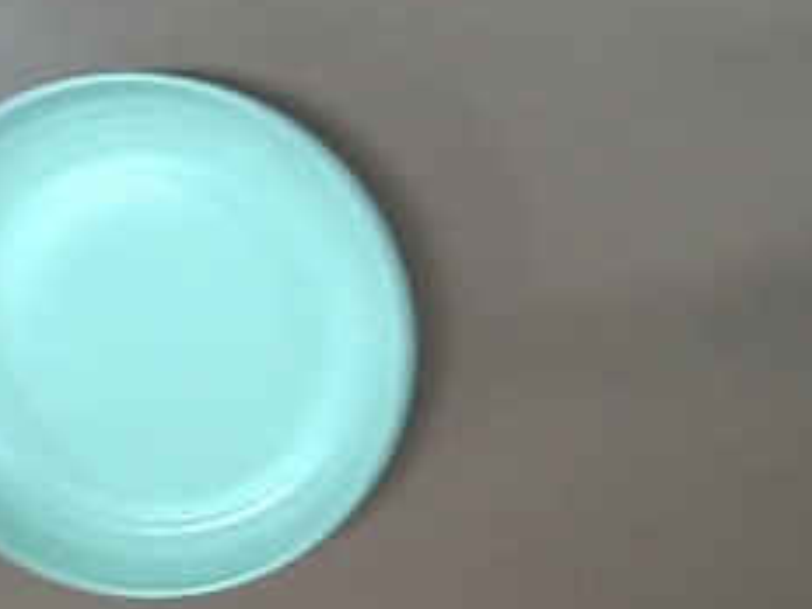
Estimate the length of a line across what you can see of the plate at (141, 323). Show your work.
True span ~ 19.8 cm
Opposite edges: (141, 75), (141, 593)
Span in pixels = 593 - 75 = 518 px
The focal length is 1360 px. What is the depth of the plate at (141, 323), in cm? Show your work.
Distance = focal length * true span / span in pixels = 1360 * 19.8 / 518 = 52.0 cm
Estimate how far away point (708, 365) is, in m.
0.502
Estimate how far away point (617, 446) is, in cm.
51.4
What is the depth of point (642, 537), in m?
0.522
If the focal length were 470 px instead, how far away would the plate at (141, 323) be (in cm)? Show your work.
Distance = focal length * true span / span in pixels = 470 * 19.8 / 518 = 18.0 cm
